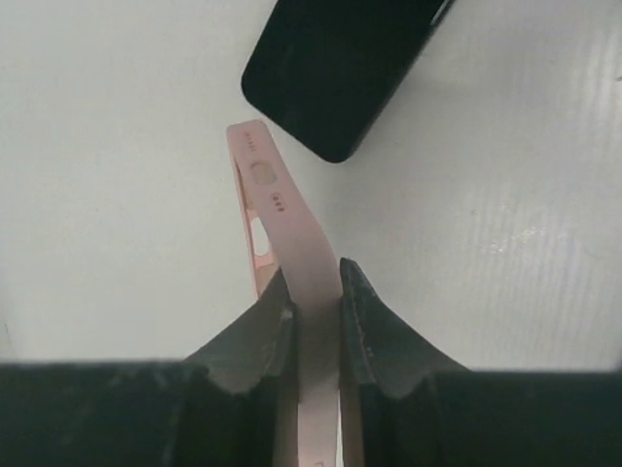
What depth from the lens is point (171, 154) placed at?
0.989 feet

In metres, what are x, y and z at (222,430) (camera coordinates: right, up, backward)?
(-0.008, -0.017, -0.046)

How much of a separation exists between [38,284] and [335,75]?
297 mm

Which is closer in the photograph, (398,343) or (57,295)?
(398,343)

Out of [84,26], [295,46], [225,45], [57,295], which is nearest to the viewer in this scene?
[295,46]

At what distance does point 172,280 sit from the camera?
339mm

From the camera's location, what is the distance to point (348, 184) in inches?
10.33

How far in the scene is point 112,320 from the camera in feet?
1.246

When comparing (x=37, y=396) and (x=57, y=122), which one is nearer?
(x=37, y=396)

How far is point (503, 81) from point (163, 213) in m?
0.211

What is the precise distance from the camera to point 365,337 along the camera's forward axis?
9.0cm

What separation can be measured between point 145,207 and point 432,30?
0.674 feet

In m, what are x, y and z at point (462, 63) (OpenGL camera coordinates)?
(0.066, 0.074, -0.218)

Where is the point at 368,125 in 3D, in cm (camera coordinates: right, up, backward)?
(2.7, 5.1, -24.0)

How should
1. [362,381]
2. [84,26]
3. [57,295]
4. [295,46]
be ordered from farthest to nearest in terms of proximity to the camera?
[57,295] → [84,26] → [295,46] → [362,381]

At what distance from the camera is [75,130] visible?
1.072ft

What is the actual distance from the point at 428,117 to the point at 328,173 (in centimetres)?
6.0

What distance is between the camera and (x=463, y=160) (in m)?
0.234

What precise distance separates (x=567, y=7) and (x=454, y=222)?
0.341 ft

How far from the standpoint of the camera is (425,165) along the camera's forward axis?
0.242 meters

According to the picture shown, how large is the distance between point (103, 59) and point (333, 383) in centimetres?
25.3

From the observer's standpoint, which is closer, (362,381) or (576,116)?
(362,381)

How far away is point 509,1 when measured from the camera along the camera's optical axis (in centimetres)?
20.2
